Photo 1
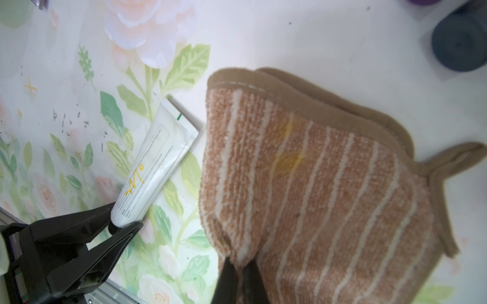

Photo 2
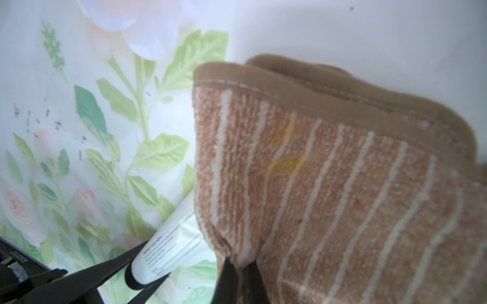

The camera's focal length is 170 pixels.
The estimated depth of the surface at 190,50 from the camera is eleven centimetres.
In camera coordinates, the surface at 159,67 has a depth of twelve centimetres.
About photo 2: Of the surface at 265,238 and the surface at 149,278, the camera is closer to the surface at 265,238.
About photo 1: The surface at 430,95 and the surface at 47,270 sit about thirty-three centimetres from each other.
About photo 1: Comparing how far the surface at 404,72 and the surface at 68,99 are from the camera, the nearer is the surface at 404,72.
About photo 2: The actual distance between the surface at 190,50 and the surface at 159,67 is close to three centimetres.
